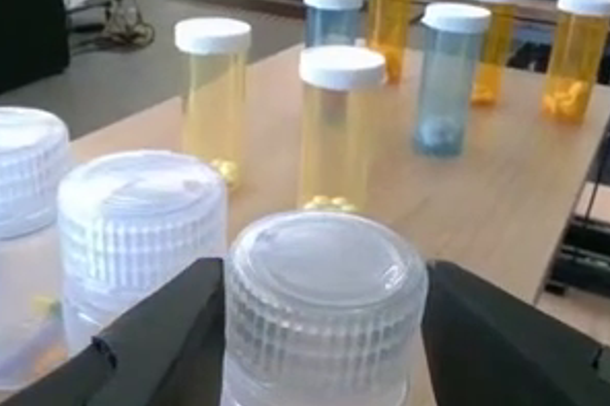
the blue bottle at [456, 23] breadth (mm):
22
the blue bottle at [456, 23] maximum length (mm):
63
